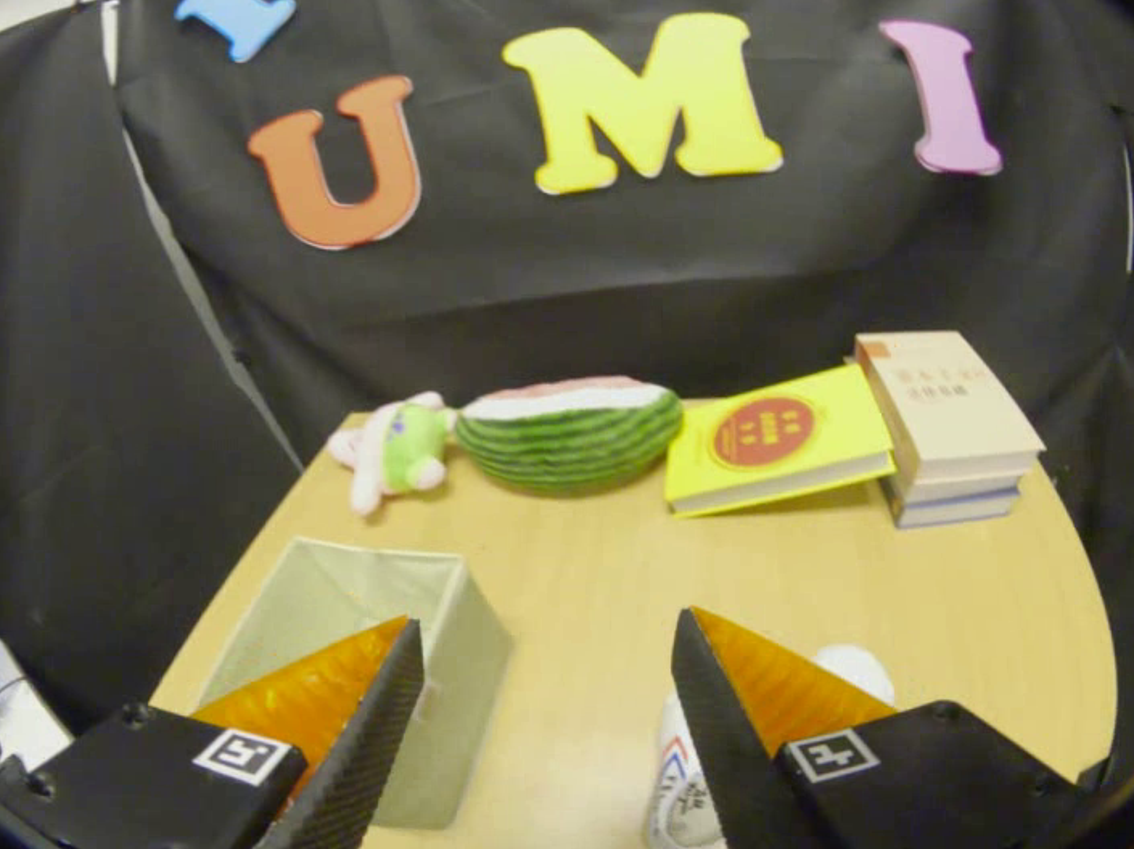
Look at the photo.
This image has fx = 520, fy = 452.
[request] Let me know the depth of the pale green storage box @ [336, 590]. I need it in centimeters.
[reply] about 48.6 cm
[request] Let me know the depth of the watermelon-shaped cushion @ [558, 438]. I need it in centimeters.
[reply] about 60.3 cm
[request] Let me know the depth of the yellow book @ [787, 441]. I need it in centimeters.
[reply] about 55.5 cm
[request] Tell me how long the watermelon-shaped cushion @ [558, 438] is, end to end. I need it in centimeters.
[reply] about 27.4 cm
